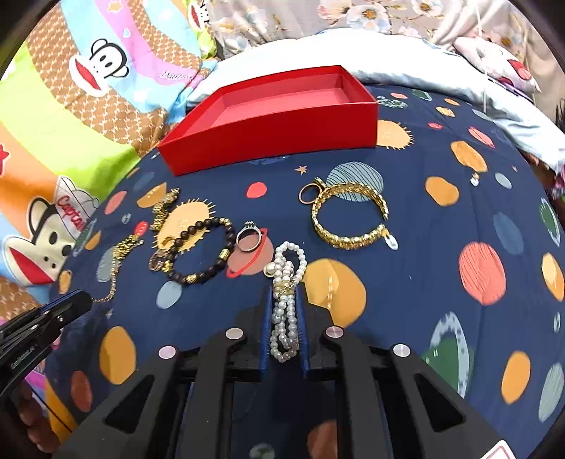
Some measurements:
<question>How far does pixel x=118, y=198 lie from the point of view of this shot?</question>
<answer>27.0 cm.</answer>
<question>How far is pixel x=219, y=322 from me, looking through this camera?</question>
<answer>12.9 cm.</answer>
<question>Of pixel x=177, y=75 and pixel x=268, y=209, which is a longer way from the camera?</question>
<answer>Pixel x=177, y=75.</answer>
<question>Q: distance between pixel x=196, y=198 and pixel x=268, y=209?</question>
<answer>8.6 cm.</answer>
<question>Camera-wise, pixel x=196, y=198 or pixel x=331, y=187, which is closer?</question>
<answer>Pixel x=331, y=187.</answer>
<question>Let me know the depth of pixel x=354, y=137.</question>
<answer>18.8 cm.</answer>
